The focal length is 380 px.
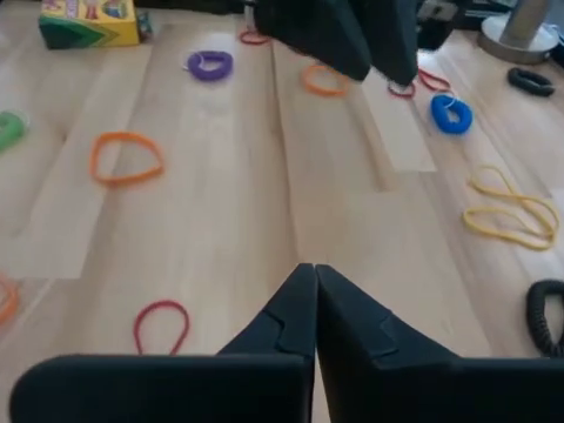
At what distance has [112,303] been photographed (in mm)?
225

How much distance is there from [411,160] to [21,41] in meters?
0.430

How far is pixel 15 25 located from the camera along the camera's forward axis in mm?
436

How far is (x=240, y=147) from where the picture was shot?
1.082ft

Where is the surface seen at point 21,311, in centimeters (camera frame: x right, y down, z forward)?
(-14.9, 5.8, 21.6)

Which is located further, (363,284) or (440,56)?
(440,56)

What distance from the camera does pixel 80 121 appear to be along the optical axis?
1.091ft

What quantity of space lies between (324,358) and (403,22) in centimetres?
17.4

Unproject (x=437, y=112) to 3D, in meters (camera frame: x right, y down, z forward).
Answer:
(0.158, -0.100, 0.382)

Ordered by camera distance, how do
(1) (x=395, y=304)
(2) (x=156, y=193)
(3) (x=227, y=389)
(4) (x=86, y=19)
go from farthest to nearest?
(4) (x=86, y=19)
(2) (x=156, y=193)
(1) (x=395, y=304)
(3) (x=227, y=389)

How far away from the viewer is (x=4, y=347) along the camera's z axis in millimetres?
203

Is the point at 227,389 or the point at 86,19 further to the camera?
the point at 86,19

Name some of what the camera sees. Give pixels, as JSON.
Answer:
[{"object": "yellow band", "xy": [512, 210]}]

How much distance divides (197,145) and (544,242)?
288mm

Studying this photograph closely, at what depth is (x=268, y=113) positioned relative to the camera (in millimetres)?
367

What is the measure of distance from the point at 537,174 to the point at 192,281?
319mm

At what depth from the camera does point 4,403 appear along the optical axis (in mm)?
185

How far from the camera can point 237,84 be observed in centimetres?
39.7
